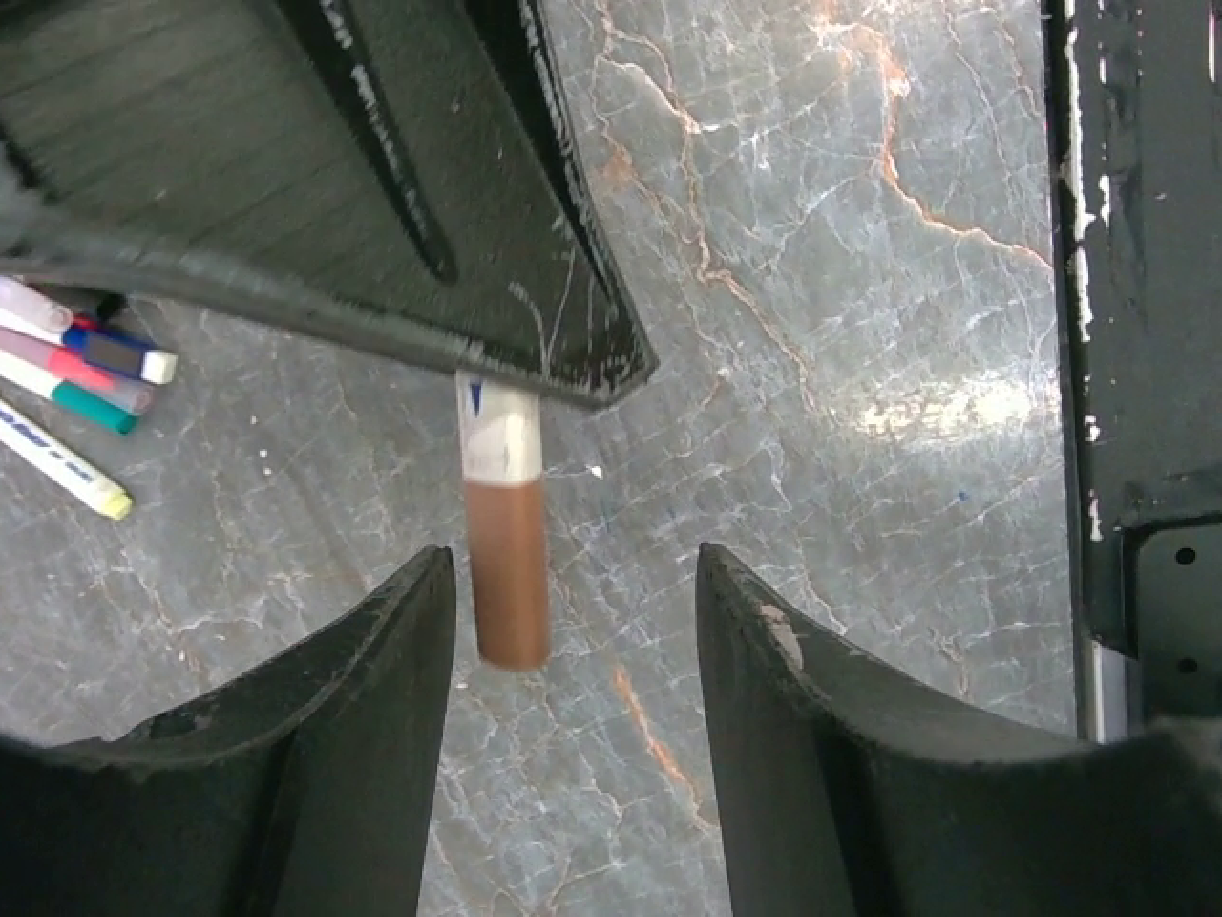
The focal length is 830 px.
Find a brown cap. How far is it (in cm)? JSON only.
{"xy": [506, 507], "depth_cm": 12.3}
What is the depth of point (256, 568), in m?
0.337
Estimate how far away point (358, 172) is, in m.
0.095
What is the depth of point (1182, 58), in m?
0.246
